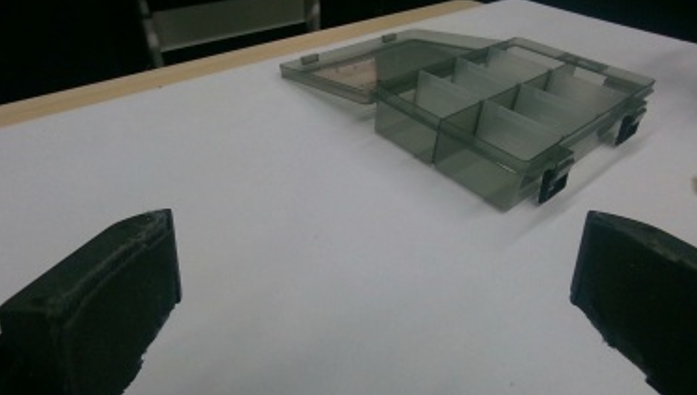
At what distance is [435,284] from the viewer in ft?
0.733

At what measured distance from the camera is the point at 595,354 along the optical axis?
0.196 meters

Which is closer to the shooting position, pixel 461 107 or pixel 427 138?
pixel 427 138

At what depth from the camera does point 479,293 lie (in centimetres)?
22.0

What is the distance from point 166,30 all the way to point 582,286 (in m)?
1.829

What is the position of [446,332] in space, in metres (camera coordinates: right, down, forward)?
(0.048, 0.067, 0.201)

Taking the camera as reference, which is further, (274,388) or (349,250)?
(349,250)

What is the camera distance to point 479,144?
25.3 cm

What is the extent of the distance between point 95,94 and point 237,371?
0.329 meters

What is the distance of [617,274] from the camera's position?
0.079 m

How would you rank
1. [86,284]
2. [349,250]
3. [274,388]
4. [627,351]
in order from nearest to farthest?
[86,284] → [627,351] → [274,388] → [349,250]

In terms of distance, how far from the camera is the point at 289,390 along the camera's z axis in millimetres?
177

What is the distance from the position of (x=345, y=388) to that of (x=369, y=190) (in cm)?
13.6

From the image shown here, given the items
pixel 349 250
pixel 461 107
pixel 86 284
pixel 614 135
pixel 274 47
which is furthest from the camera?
pixel 274 47

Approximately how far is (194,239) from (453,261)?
0.505ft

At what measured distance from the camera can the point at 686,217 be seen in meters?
0.273

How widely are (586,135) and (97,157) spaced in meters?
0.355

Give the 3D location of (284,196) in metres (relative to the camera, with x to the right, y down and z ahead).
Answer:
(-0.043, -0.001, 0.272)

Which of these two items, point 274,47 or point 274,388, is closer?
point 274,388

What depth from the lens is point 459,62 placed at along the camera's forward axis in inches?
14.05

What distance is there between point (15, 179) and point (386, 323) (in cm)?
27.3

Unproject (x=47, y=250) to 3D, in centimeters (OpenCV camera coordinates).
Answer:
(-17.6, 3.1, 23.0)

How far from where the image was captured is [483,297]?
8.57 inches
